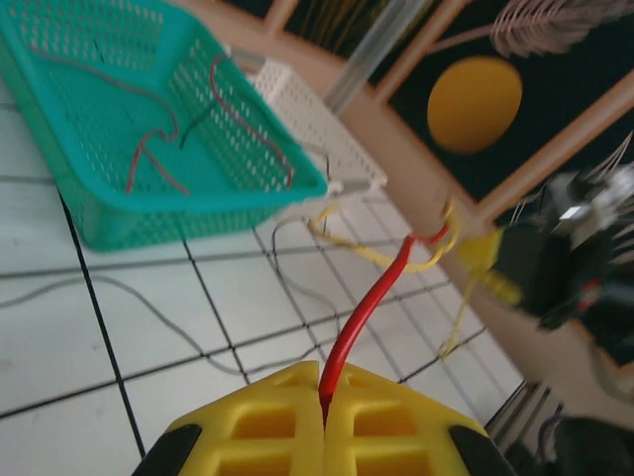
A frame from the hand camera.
what depth is pixel (374, 318) at 515 millimeters.
From the camera's viewpoint, is pixel (97, 198) closer in than pixel (168, 373)? Write 1 for yes and 0 for no. 1
For this image, determine the depth of pixel (126, 74). 523 millimeters.
I want to know how far pixel (511, 112) is from the camera. 708 millimeters.
Find the real distance, not the image one, between pixel (106, 53) and pixel (511, 112). 659 millimeters.
What's the depth to pixel (106, 53)? 494 millimeters.
Is it more than 1000 millimeters from the camera to pixel (622, 139)? Write 1 for yes and 0 for no. 0
